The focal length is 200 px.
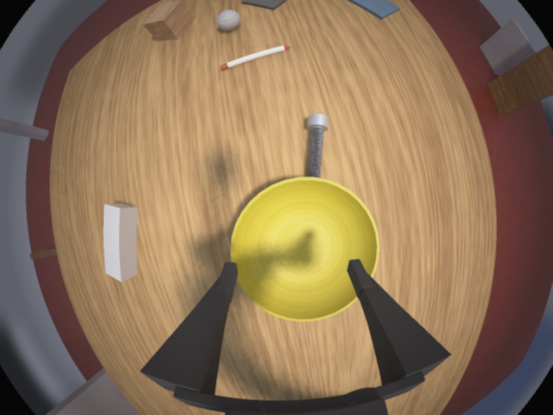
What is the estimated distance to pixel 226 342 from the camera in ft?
0.818

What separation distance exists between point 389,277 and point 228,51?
0.413 meters

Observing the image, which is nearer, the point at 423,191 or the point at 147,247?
the point at 423,191

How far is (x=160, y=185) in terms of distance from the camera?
9.90 inches

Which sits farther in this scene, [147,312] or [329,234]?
[147,312]

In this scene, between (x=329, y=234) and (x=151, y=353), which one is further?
(x=151, y=353)

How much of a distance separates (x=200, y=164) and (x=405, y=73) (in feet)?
1.130

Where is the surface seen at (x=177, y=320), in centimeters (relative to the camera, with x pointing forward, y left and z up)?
(25.6, 16.1, -18.4)

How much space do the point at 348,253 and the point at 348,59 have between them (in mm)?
276

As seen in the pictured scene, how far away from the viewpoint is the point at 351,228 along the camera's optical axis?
0.706 feet

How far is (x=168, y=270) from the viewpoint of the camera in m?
0.254

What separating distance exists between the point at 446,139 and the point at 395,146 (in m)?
0.106

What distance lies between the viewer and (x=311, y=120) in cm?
21.0

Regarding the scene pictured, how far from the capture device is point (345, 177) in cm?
22.9

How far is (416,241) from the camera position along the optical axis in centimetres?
22.2

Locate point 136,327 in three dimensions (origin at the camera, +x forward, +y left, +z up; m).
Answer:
(0.267, 0.273, -0.233)

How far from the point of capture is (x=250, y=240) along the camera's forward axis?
0.728 feet
